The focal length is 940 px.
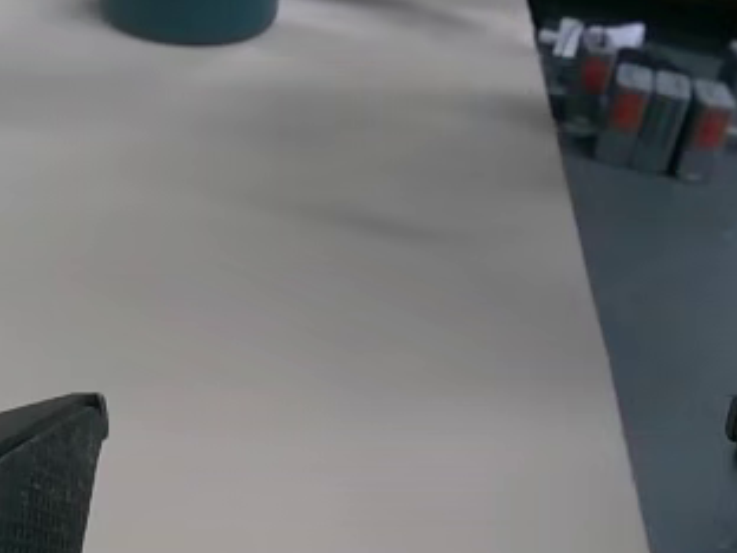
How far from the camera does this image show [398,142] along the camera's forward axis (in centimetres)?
33.7

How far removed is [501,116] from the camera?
36.5cm

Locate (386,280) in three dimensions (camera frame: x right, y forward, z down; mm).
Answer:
(5, 271, 1)

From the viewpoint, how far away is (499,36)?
0.432 meters

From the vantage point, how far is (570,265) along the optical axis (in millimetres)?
290

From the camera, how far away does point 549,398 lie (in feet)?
0.786

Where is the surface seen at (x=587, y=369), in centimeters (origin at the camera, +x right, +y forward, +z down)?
(5.8, 25.0, 2.5)

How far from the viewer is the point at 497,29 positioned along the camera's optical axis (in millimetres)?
439

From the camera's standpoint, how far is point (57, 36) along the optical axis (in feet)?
1.236

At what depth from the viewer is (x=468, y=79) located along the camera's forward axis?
0.390 metres

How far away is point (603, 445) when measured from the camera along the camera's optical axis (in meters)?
0.226

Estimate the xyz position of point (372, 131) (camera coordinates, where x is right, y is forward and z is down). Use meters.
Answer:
(0.001, 0.341, -0.052)
